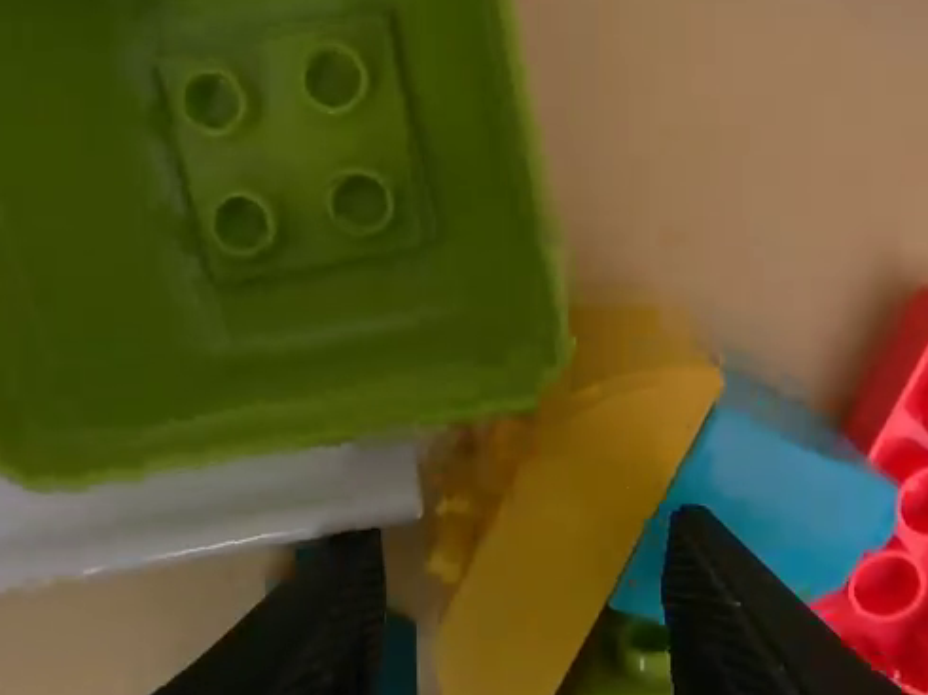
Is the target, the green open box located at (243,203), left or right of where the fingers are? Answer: left
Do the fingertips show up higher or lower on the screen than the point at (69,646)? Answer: higher
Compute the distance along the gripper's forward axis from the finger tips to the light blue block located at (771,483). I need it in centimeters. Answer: approx. 0.8 cm
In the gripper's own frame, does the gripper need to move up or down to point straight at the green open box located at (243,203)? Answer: up
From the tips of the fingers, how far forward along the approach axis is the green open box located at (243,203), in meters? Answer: approx. 0.034 m
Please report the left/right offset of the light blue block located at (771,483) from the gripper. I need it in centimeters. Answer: 3.3 cm to the right
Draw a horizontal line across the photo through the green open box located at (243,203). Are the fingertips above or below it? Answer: below
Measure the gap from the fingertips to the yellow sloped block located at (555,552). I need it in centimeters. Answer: approx. 0.7 cm
